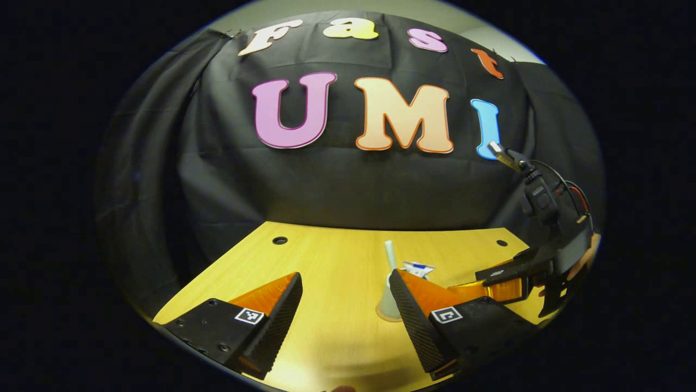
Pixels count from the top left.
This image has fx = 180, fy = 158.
Where along the depth axis is the spot at pixel <306, 182>, counting from the camera? Use a full sentence.
Answer: The camera is separated from the spot at pixel <306, 182> by 577 mm.
Could you tell me how far apart the spot at pixel <223, 184> and the spot at pixel <413, 114> really are? Use a full sentence.
Answer: The distance separating the spot at pixel <223, 184> and the spot at pixel <413, 114> is roughly 765 mm.
Determine the distance from the spot at pixel <330, 95> to the spot at pixel <231, 90>. Use a full sentence.
Answer: The straight-line distance between the spot at pixel <330, 95> and the spot at pixel <231, 90> is 414 mm.
From this vantage point, how far off is the spot at pixel <330, 95>? Use a full sentence.
Answer: From the lens, the spot at pixel <330, 95> is about 467 mm away.
I'm wondering how far the spot at pixel <262, 102> is from the spot at pixel <306, 182>. Use a full sentence.
Answer: The real-world distance between the spot at pixel <306, 182> and the spot at pixel <262, 102> is approximately 370 mm.
What's the z-distance of the spot at pixel <223, 184> from the camera? Use a full sentence.
Answer: The depth at the spot at pixel <223, 184> is 563 mm.
How far away from the viewer does the spot at pixel <231, 90> sit? Use a full sentence.
Answer: The camera is separated from the spot at pixel <231, 90> by 431 mm.
